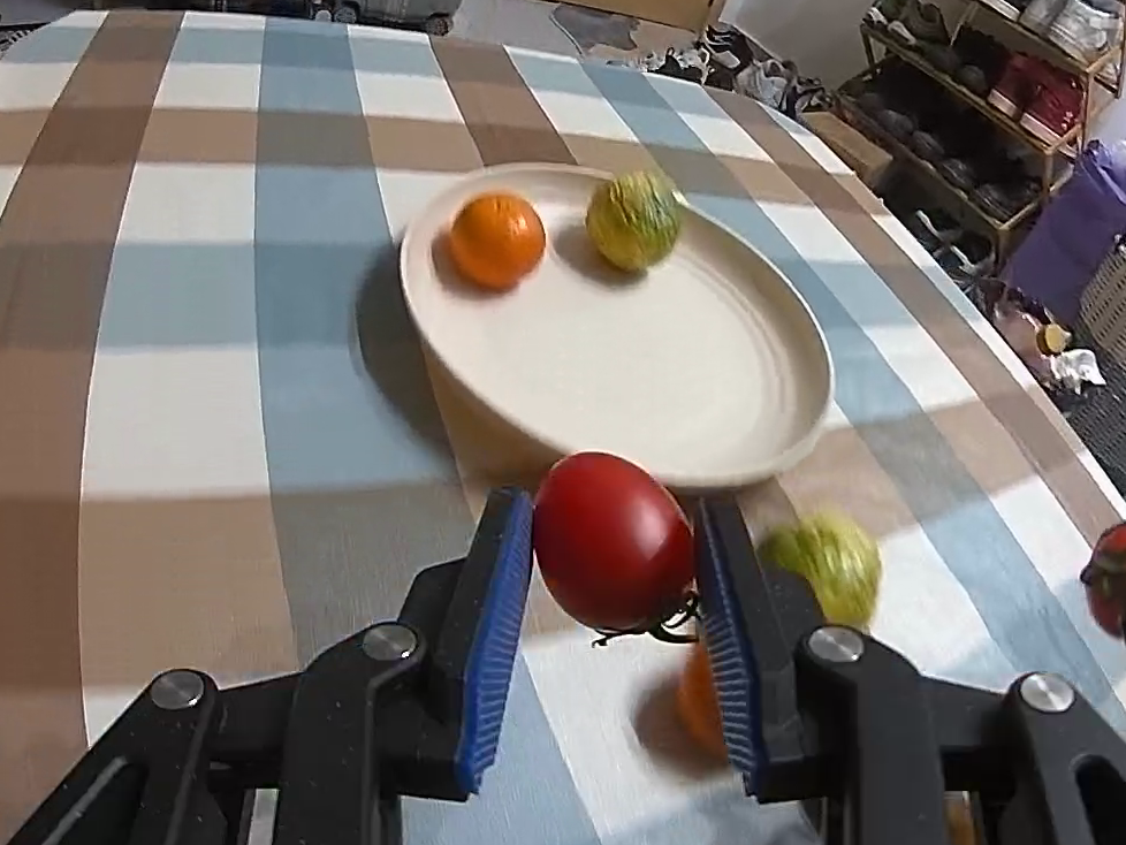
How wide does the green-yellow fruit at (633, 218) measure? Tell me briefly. Somewhere near 4.5 centimeters.
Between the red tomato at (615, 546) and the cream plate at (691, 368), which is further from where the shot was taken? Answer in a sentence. The cream plate is further.
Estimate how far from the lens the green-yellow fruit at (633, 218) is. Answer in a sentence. It's about 33.0 centimeters away.
